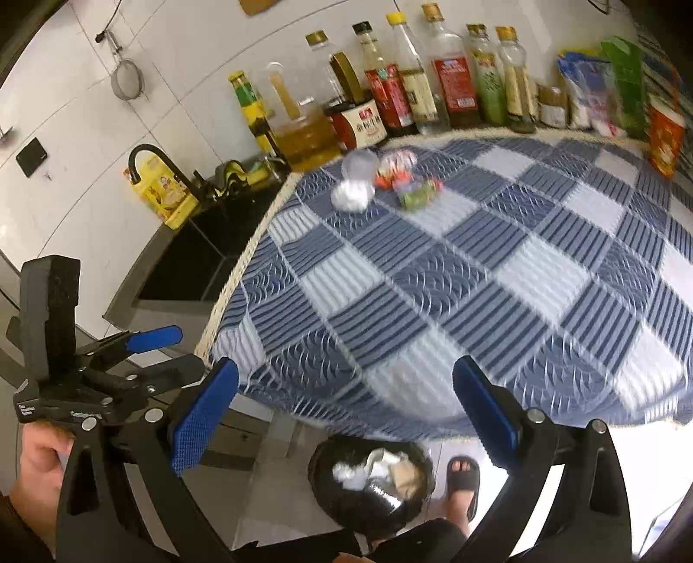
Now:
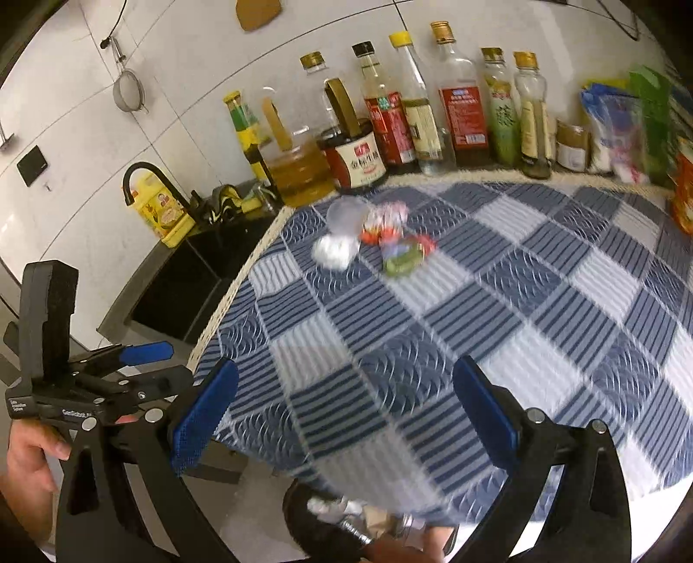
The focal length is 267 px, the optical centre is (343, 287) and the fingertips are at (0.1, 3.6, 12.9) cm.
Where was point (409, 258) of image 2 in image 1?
[423, 193]
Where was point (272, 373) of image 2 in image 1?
[305, 304]
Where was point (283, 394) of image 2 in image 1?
[320, 319]
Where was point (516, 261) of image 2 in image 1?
[515, 192]
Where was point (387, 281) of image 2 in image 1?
[404, 214]
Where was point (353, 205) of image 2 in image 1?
[365, 156]
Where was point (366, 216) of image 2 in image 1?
[379, 162]
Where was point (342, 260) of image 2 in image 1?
[361, 201]
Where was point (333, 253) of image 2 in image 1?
[353, 194]
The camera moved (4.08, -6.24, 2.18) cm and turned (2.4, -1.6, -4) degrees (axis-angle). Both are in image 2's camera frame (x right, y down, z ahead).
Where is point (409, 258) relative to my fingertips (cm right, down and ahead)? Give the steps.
Match in image 1: (423, 193)
Lens distortion: too large to triangulate
Estimated depth ~ 27.0 cm
Right of the camera ~ 6.9 cm
Down from the camera ~ -3.0 cm
From the fingertips = (right, down, depth) - fingertips = (6.9, -3.0, 27.0) - (0.1, 3.6, 12.9) = (6.8, -6.6, 14.1) cm
Would the fingertips close on that exact spot? no
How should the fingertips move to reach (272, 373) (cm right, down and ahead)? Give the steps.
Match in image 1: (305, 304)
Lens distortion: too large to triangulate
Estimated depth ~ 26.3 cm
Right of the camera ~ -7.5 cm
Down from the camera ~ 9.1 cm
From the fingertips = (right, down, depth) - fingertips = (-7.5, 9.1, 26.3) - (0.1, 3.6, 12.9) = (-7.6, 5.5, 13.4) cm
Would the fingertips close on that exact spot? no
